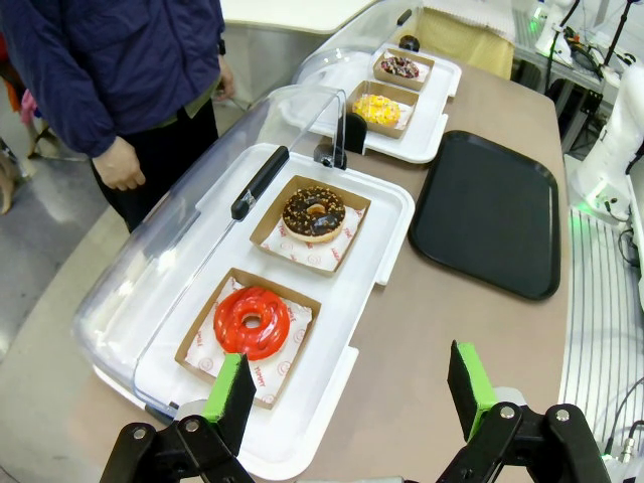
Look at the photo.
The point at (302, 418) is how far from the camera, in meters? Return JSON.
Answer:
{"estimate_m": 0.396}
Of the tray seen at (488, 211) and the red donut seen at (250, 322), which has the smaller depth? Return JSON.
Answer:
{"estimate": "red donut"}
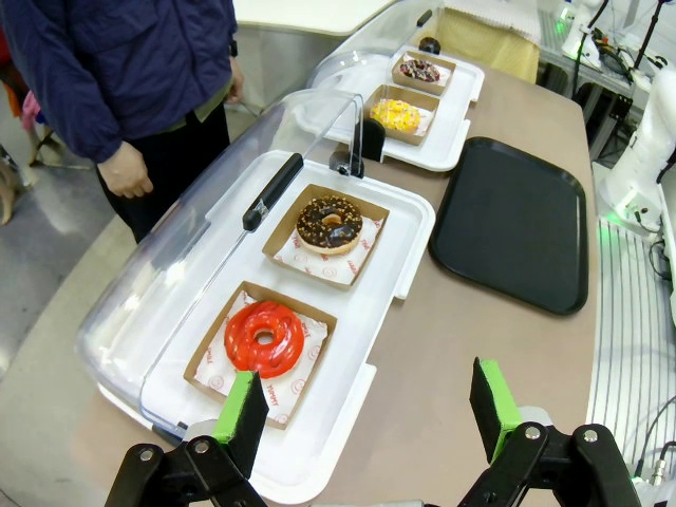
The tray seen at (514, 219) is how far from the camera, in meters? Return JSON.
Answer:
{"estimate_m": 0.589}
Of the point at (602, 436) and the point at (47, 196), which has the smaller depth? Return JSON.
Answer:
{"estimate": "point at (602, 436)"}
